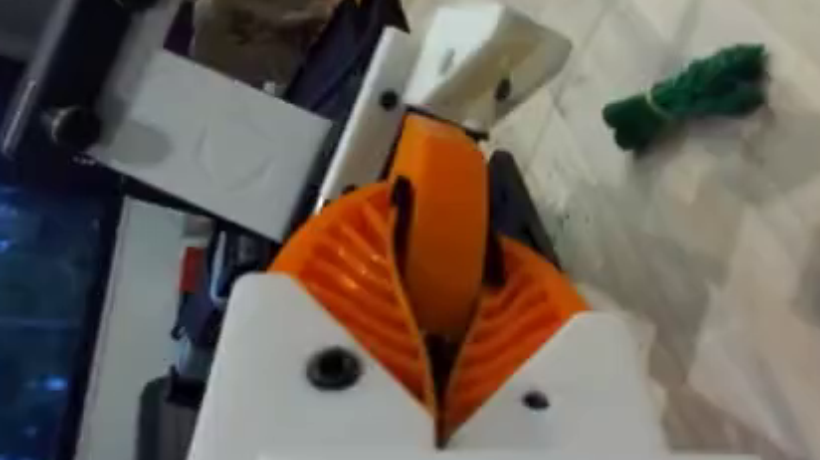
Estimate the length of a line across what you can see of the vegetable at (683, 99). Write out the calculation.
True size ≈ 8.9 cm
Endpoints: (607, 126), (767, 70)
Apparent size = √((767 - 607)² + (126 - 70)²) = 170 px
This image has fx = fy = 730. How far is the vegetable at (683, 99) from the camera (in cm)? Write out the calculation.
Distance = focal length · true size / apparent size = 730 · 8.9 / 170 = 38.2 cm
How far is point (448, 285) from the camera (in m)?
0.17
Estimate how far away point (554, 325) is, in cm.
15.9
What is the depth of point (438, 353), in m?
0.17
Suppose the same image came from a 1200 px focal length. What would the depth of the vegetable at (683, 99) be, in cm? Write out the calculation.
Distance = focal length · true size / apparent size = 1200 · 8.9 / 170 = 62.8 cm
